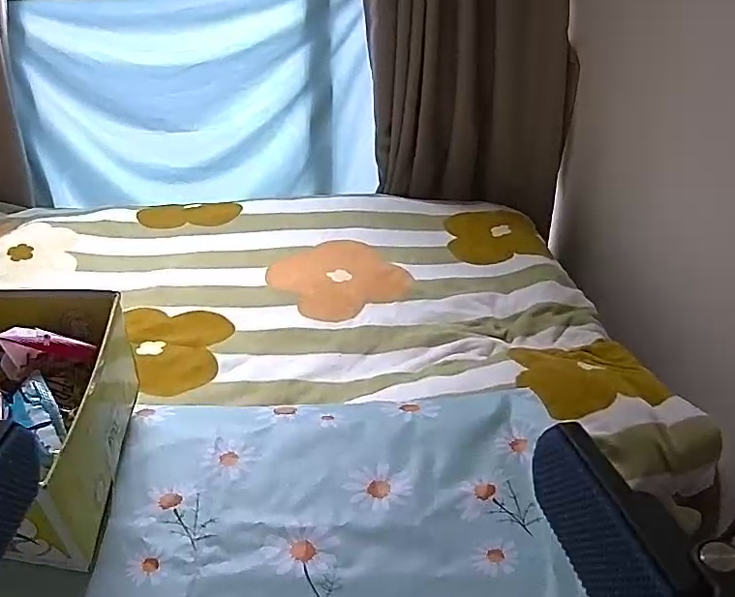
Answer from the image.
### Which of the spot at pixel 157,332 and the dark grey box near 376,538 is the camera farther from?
dark grey box not visible

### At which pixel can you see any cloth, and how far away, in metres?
330,568, 0.5 m

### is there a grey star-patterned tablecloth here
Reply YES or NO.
NO

